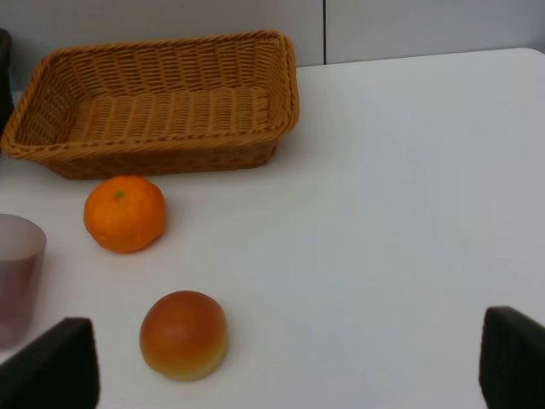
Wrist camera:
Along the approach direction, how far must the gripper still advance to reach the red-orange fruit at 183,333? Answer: Roughly 20 cm ahead of the tips.
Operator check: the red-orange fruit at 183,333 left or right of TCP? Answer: Looks like left.
